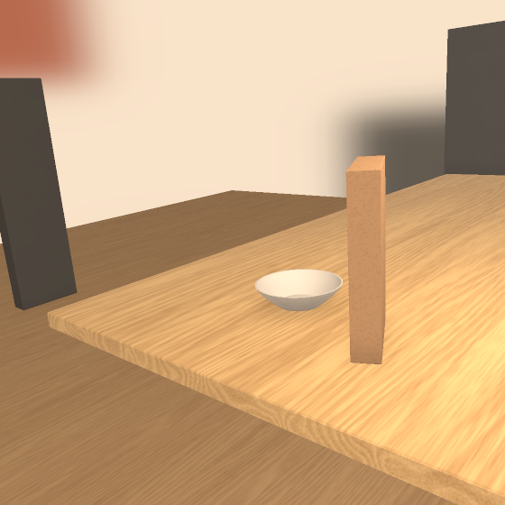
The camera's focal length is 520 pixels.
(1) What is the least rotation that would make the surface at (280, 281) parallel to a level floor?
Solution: approximately 46 deg
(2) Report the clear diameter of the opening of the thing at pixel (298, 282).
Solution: approximately 5.4 inches
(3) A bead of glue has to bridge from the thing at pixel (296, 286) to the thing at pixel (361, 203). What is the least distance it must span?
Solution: approximately 1.5 inches
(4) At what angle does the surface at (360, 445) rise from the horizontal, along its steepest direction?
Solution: approximately 89 deg
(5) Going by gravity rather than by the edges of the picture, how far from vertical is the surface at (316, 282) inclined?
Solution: approximately 46 deg
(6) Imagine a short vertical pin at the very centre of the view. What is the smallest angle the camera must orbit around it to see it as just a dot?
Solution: approximately 75 deg
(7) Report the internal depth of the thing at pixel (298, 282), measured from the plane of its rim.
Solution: approximately 1.3 inches
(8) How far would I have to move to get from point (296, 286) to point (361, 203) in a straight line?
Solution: approximately 13.2 inches
